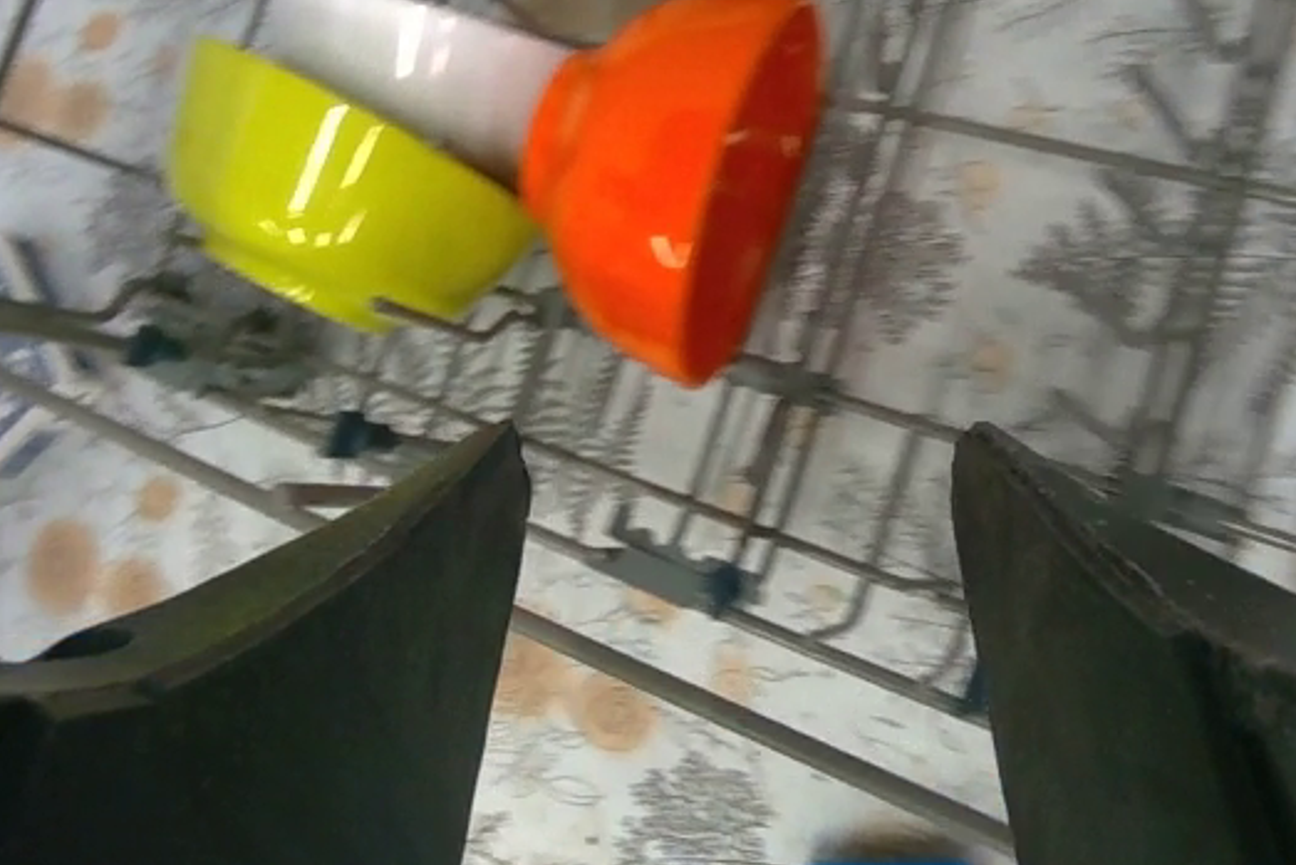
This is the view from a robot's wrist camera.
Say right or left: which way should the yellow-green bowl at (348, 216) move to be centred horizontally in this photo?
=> Right
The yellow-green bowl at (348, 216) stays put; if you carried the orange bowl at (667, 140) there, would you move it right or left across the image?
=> Left
